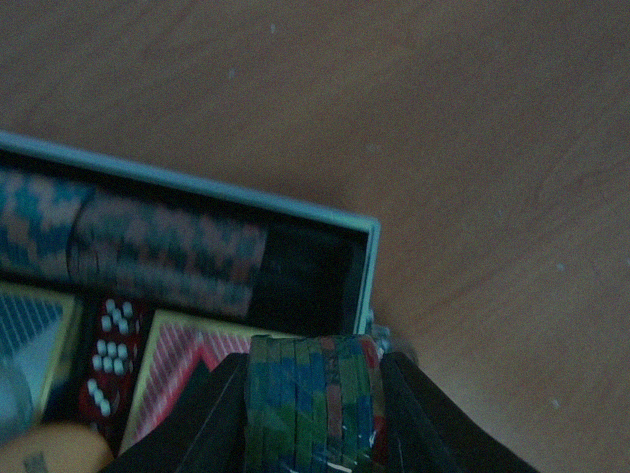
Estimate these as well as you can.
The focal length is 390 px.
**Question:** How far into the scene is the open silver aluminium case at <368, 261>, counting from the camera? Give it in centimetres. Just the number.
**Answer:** 16.8

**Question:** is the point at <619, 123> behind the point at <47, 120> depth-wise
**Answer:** Yes

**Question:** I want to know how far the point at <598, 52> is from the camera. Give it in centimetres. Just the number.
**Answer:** 24.4

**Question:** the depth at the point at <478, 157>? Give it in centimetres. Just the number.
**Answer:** 22.1

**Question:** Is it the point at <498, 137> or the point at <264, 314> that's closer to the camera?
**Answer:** point at <264, 314>

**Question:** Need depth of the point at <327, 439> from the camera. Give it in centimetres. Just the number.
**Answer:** 7.8

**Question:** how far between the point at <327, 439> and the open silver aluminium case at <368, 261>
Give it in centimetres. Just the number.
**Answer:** 9.8

